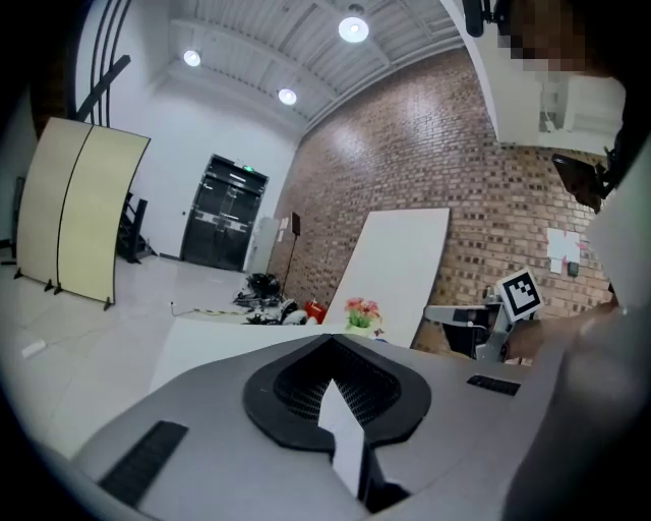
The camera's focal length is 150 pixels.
Distance of the surface at column 335, row 234 from the lens, in metres? Leave out the unit.

2.28

Give me the depth of the surface at column 204, row 141. In metres, please. Leave out the unit.

3.15

Looking at this photo, what's the depth of the surface at column 198, row 356, in metres? Leave out the unit.

0.27

the depth at the surface at column 460, row 296, in metres? Leave out the unit.

0.97

quick check: the surface at column 440, row 169 or the surface at column 232, row 136 closer to cam?

surface at column 440, row 169

